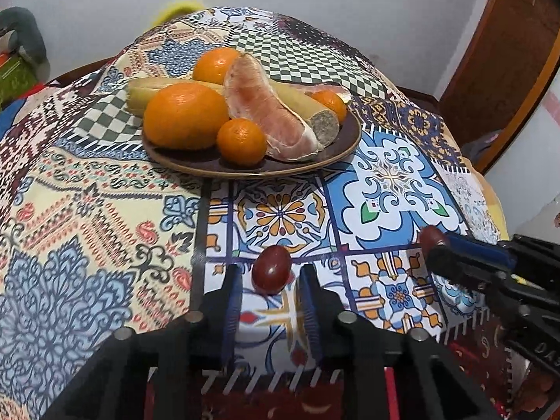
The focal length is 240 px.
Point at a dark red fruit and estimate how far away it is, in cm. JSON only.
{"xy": [271, 274], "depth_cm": 11.9}
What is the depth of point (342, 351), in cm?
6.4
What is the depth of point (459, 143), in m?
1.54
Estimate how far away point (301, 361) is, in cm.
10.1
